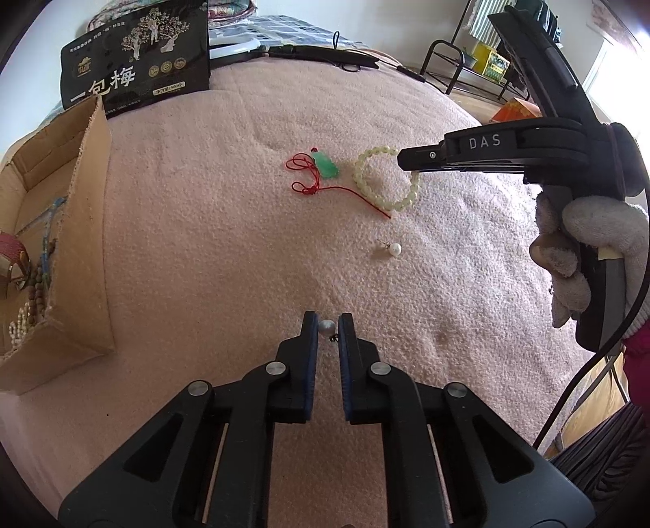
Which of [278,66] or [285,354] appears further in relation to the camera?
[278,66]

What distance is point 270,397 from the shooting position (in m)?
0.067

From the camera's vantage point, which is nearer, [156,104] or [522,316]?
[522,316]

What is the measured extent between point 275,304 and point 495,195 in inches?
10.35

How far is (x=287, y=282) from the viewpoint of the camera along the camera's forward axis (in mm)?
143

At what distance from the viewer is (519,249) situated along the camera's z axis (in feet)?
0.657

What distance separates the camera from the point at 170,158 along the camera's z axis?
0.179m

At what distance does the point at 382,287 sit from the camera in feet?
0.500

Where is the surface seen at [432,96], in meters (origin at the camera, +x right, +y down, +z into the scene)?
(0.196, -0.294, 0.363)

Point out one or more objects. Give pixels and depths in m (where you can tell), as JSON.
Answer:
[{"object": "bracelet", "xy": [376, 187]}, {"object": "black printed bag", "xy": [136, 53]}, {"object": "pearl earring", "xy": [327, 326], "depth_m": 0.131}, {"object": "red cord", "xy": [310, 190]}, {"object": "open cardboard box", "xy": [87, 228]}]

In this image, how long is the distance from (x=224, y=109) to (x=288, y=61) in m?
0.223

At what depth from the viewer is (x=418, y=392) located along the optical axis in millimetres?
65

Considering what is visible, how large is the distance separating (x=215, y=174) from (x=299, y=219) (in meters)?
0.080

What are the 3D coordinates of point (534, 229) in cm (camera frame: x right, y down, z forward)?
(25.1, -3.2, 22.4)

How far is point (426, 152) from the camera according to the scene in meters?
0.160

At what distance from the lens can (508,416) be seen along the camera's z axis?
11.8cm

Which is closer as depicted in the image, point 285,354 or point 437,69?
point 285,354

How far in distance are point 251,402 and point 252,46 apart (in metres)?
0.510
